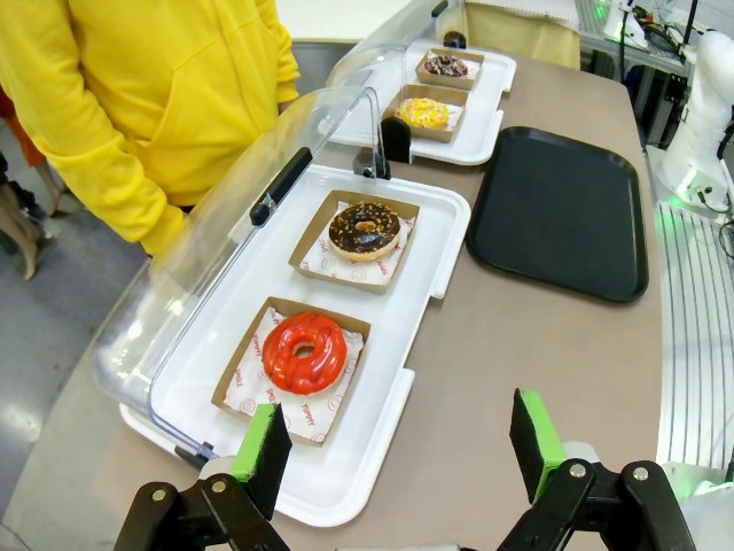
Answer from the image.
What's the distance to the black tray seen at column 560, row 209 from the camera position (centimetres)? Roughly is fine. Approx. 57 cm
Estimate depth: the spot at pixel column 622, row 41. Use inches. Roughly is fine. Approx. 51 in
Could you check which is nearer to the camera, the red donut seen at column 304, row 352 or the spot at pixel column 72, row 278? The red donut seen at column 304, row 352
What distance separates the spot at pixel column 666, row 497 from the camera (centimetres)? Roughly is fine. Approx. 7 cm
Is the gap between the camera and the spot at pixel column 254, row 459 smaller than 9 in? Yep
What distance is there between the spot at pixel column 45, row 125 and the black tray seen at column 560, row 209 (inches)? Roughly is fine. Approx. 29 in
